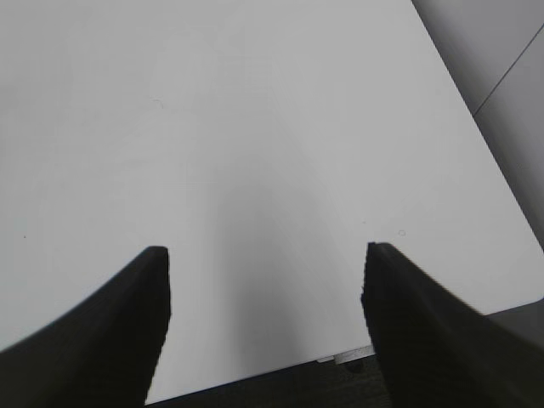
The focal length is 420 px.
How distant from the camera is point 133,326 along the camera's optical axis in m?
0.091

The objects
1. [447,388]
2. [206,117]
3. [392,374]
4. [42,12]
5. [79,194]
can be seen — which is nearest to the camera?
[447,388]

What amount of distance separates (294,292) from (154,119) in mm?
223

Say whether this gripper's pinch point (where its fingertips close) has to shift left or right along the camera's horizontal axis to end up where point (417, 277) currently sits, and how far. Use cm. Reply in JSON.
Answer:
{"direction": "right", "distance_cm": 3.4}

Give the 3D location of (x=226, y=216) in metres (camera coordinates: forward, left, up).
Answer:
(0.384, 0.044, -0.026)

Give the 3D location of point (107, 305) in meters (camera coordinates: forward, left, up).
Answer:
(0.086, 0.034, -0.024)

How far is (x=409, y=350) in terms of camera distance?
9.0 cm

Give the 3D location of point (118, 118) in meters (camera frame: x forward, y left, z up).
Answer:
(0.426, 0.158, 0.071)

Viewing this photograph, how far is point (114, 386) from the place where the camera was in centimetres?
8.1

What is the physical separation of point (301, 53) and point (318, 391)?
2.516ft

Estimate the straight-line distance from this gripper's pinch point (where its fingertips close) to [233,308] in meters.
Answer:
0.243

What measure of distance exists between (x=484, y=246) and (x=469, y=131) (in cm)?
12.0

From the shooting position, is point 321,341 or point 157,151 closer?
point 321,341

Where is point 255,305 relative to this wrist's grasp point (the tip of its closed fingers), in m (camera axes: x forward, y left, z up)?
(0.231, 0.014, -0.073)

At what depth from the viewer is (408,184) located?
1.310ft

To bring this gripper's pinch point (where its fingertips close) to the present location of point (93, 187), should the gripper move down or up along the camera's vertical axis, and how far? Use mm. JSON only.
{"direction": "up", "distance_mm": 26}

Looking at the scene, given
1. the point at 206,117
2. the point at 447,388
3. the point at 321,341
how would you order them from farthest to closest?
the point at 206,117 → the point at 321,341 → the point at 447,388

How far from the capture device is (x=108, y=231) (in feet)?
1.235

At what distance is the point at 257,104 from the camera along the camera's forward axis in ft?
1.429

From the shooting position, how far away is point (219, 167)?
0.405 metres

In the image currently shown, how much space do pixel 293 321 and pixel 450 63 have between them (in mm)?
365

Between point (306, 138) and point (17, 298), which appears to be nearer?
point (17, 298)

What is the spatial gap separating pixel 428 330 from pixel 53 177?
0.400 metres

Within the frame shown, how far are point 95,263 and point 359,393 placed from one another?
771 mm

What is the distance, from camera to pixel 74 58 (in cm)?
45.7

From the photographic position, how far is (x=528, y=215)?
1.414ft
